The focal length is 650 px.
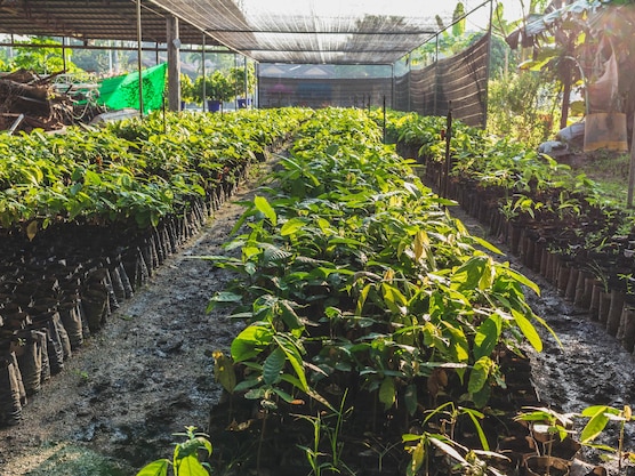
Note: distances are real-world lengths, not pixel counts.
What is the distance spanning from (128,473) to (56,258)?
6.78 ft

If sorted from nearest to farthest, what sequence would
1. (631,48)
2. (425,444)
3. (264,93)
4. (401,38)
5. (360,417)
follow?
(425,444), (360,417), (631,48), (401,38), (264,93)

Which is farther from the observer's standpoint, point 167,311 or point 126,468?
point 167,311

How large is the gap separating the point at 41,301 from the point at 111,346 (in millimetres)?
471

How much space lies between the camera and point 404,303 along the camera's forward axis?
2004mm

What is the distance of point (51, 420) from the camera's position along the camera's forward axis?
108 inches

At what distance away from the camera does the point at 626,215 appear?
616 cm

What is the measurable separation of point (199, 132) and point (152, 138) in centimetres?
180

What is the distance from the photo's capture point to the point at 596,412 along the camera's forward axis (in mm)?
1460

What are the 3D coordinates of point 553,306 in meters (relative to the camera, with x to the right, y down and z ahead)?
(1.54, 0.45, 4.25)

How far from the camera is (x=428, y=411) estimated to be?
1907 mm

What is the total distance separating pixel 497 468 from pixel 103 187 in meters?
3.59

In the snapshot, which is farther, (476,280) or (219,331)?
(219,331)

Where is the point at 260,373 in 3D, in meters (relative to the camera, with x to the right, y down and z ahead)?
(-0.16, 0.39, 1.88)

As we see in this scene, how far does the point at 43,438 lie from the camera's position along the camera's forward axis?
2603 millimetres

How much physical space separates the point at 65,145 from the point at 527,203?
15.0ft

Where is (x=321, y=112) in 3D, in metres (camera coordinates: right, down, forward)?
(0.09, -2.96, 15.37)

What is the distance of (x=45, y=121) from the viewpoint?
13.7 meters

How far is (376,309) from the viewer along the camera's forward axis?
244 cm

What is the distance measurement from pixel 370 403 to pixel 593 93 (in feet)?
35.4

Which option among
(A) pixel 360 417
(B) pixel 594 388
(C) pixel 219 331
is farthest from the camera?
(C) pixel 219 331

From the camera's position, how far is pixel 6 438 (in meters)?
2.61

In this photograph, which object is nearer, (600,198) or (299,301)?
(299,301)
